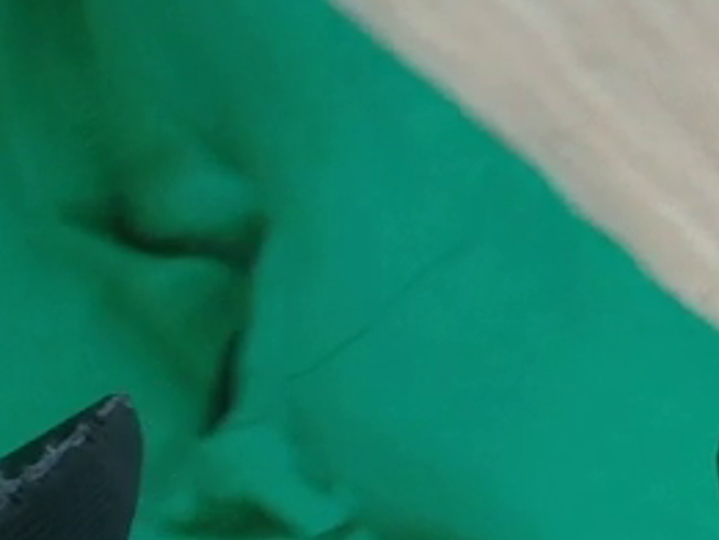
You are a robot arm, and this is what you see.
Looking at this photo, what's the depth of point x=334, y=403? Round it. About 28 cm from the camera.
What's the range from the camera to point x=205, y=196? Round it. Looks like 26 cm.
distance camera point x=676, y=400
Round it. About 35 cm from the camera.
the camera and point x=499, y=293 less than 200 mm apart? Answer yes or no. no
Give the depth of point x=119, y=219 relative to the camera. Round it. The camera is 25 cm from point x=119, y=219.
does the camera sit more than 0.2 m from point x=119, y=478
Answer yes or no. no
